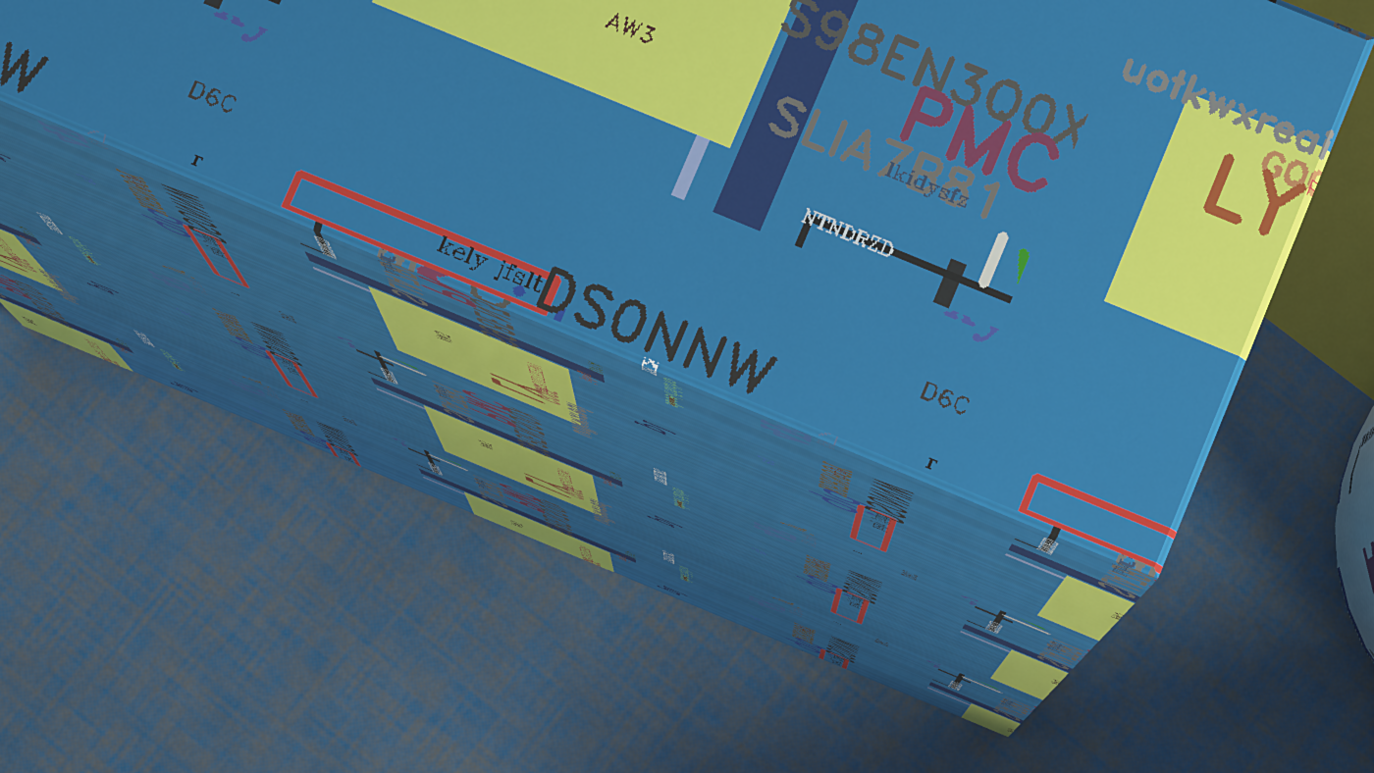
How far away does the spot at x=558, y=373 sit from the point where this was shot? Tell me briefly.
43.4 cm.

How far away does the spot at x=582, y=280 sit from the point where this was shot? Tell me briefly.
40.5 cm.

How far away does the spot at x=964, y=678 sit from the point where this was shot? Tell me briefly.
55.7 cm.

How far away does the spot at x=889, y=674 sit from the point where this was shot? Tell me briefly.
59.2 cm.

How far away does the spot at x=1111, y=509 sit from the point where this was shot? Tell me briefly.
40.1 cm.

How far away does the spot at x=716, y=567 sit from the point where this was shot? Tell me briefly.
55.0 cm.

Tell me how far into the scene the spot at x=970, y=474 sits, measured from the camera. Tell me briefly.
Roughly 40.2 cm.

